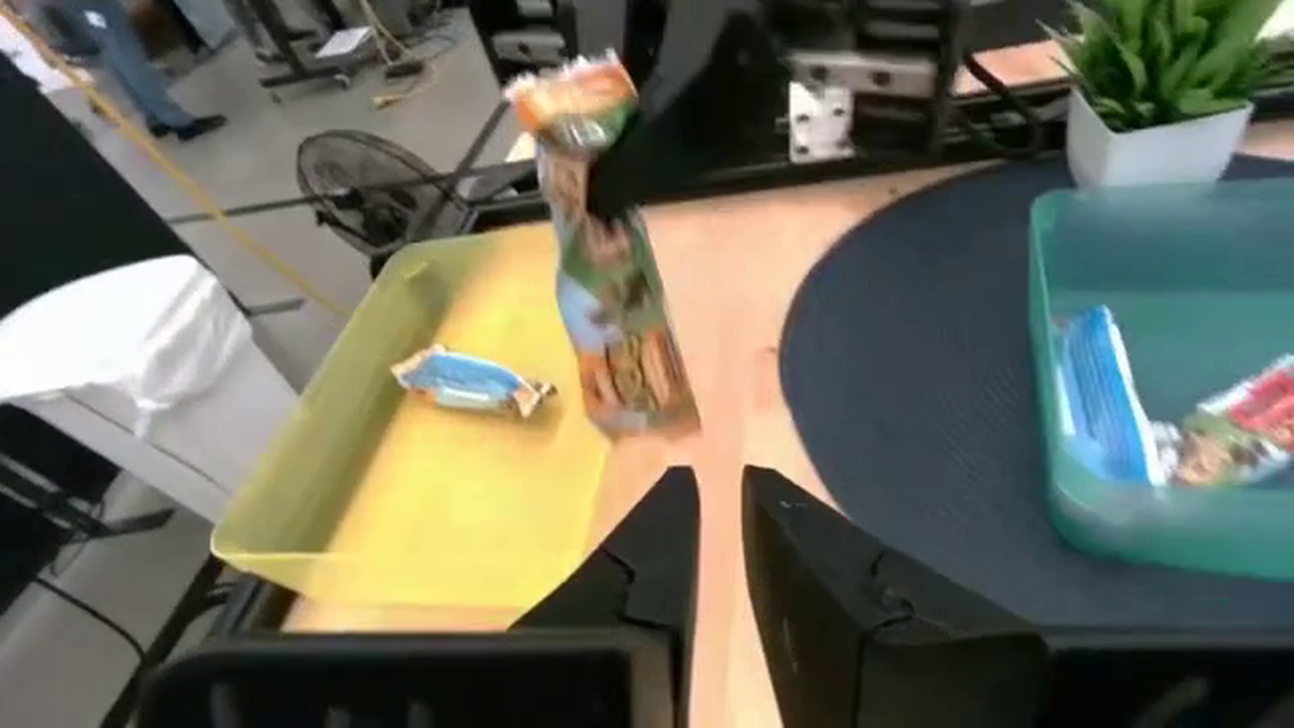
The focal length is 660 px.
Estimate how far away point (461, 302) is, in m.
0.504
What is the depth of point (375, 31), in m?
3.922
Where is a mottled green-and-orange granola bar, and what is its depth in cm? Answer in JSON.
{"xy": [615, 304], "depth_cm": 21.2}
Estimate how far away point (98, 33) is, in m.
3.659
